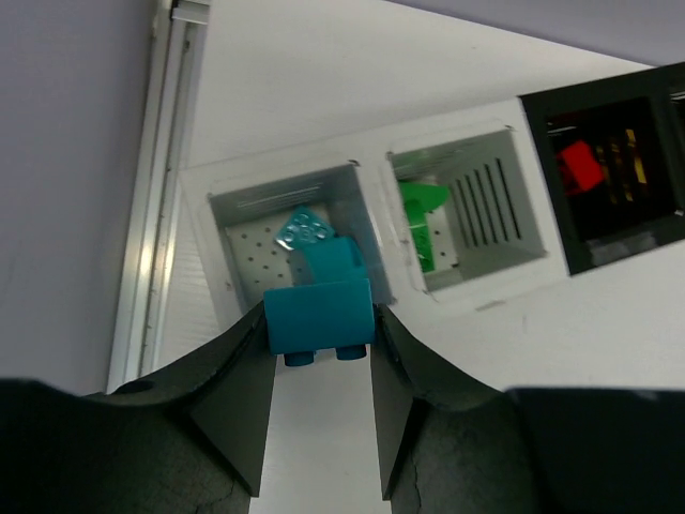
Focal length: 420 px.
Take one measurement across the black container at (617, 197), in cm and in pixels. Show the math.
Real span ≈ 10.4 cm
Edge pixels: (602, 79), (649, 248)
Span in pixels = sqrt((649 - 602)^2 + (248 - 79)^2) = 175 px
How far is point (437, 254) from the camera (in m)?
0.33
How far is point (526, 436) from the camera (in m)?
0.03
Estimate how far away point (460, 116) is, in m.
0.23
